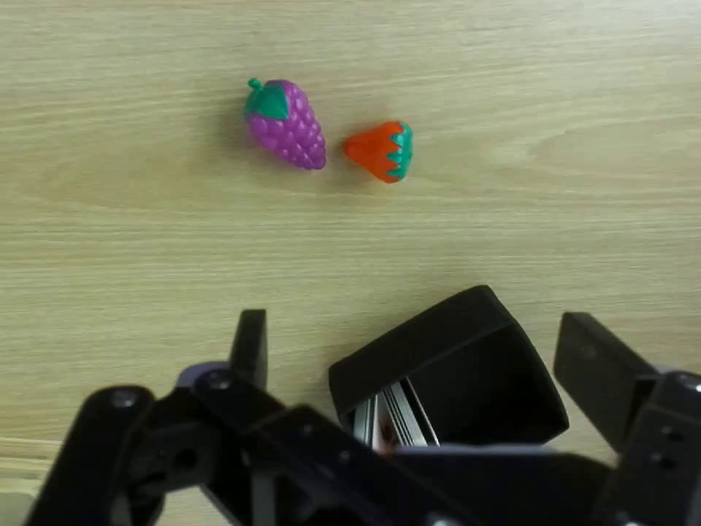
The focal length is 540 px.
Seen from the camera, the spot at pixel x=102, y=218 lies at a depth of 0.410 m.
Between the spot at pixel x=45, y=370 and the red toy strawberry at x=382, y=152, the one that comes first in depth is the red toy strawberry at x=382, y=152.
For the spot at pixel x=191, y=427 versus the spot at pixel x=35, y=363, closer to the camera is the spot at pixel x=191, y=427.
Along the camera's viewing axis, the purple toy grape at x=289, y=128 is 0.366 m out.
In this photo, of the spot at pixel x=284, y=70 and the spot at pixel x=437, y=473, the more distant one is the spot at pixel x=284, y=70.
